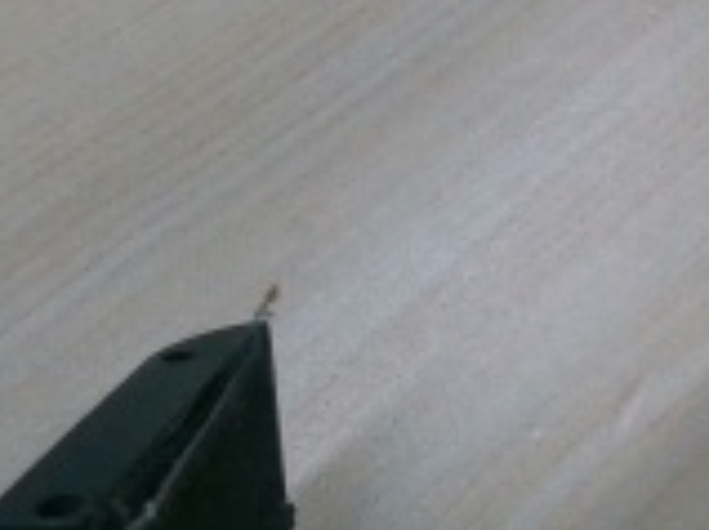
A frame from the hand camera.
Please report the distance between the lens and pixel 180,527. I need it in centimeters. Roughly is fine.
approximately 7 cm

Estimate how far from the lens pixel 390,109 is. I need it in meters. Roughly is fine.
approximately 0.14 m

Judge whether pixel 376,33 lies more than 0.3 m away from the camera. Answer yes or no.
no

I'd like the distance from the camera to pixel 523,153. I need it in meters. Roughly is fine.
approximately 0.14 m

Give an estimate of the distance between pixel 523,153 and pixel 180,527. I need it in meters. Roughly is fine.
approximately 0.08 m

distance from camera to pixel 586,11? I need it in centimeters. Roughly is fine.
approximately 15 cm

